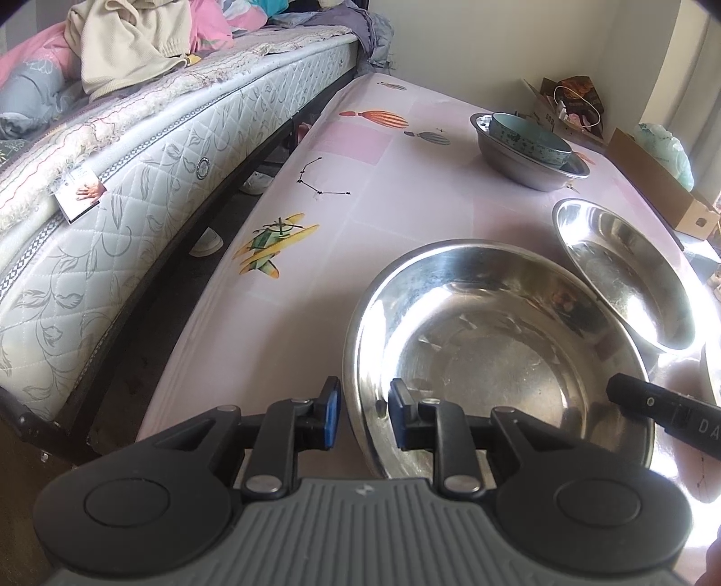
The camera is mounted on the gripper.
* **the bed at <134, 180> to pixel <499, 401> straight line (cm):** 51
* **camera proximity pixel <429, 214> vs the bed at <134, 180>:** pixel <429, 214>
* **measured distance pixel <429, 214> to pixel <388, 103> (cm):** 31
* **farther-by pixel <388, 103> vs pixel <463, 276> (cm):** 26
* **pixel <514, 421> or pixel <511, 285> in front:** pixel <514, 421>
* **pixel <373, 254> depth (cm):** 24
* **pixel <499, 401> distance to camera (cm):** 18
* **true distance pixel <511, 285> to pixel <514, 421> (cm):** 14
